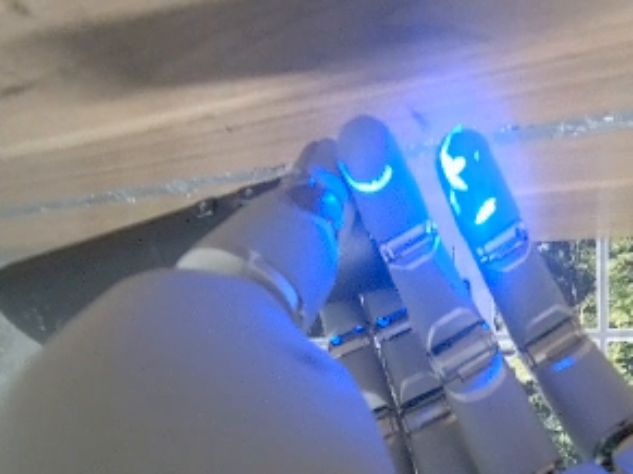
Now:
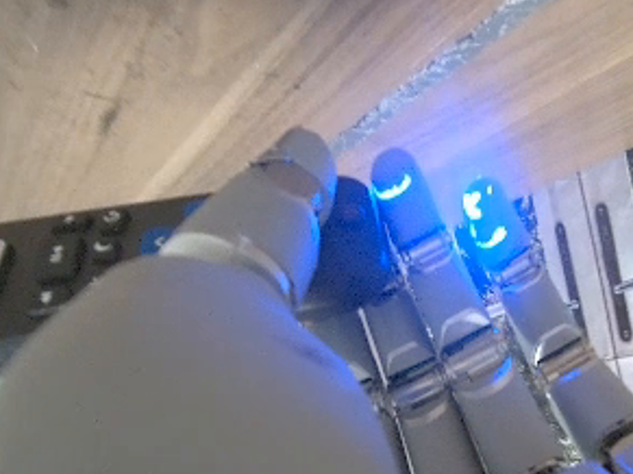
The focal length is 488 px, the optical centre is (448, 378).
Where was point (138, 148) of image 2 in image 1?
[29, 118]
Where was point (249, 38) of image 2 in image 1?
[201, 91]
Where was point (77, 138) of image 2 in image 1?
out of view
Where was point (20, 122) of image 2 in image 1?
out of view
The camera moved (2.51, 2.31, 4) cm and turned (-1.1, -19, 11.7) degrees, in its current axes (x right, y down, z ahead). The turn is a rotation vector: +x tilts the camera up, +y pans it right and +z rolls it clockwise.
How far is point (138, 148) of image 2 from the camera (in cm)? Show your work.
In image 1: (29, 118)
Lens distortion: small, but non-square pixels can throw off triangulation
Depth: about 25.6 cm
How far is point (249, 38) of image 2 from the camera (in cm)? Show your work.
In image 1: (201, 91)
Lens distortion: small, but non-square pixels can throw off triangulation
Depth: about 19.3 cm
